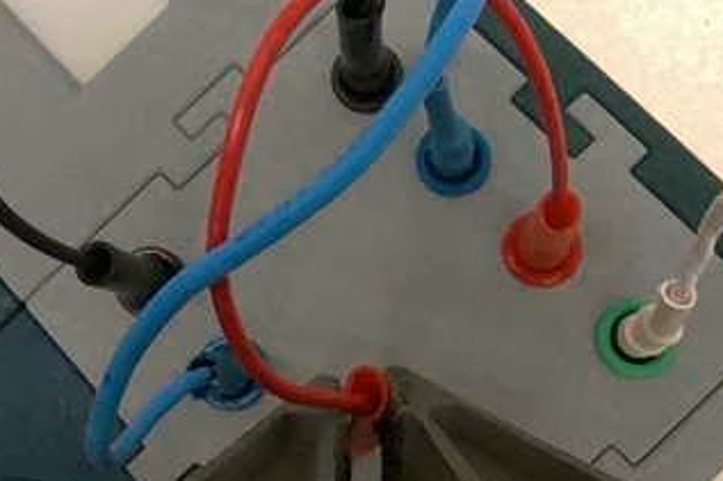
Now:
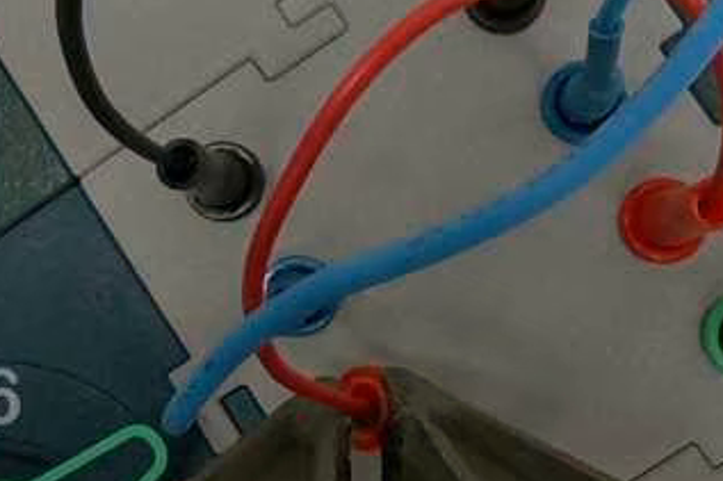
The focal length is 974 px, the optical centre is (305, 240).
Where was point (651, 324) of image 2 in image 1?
[550, 343]
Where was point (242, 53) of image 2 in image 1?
[152, 168]
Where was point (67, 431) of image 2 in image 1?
out of view
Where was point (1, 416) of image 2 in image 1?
out of view
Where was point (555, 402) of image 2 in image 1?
hidden
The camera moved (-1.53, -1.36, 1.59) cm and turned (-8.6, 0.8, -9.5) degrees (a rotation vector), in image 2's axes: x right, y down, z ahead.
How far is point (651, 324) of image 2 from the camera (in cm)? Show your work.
Match in image 1: (550, 343)
Lens distortion: small
Without the rotation = (550, 343) rotated by (8.6, -0.8, 9.5) degrees = (526, 234)
Parallax in x = 526 - 651 = -125 px
Pixels from centre = 526 - 305 = 221 px
Depth = (focal length · move right - pixels from centre · move ahead) / parallax = (974 · (-1.53) - 221 · 1.59) / (-125) = (-1490.22 - 351.39) / (-125) = -1841.61 / (-125) = 14.7 cm
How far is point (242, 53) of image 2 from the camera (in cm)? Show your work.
Match in image 1: (152, 168)
Lens distortion: small
Without the rotation = (152, 168) rotated by (8.6, -0.8, 9.5) degrees = (161, -8)
Parallax in x = 161 - 242 = -81 px
Pixels from centre = 161 - 305 = -144 px
Depth = (focal length · move right - pixels from centre · move ahead) / parallax = (974 · (-1.53) - (-144) · 1.59) / (-81) = (-1490.22 - (-228.96)) / (-81) = -1261.26 / (-81) = 15.6 cm
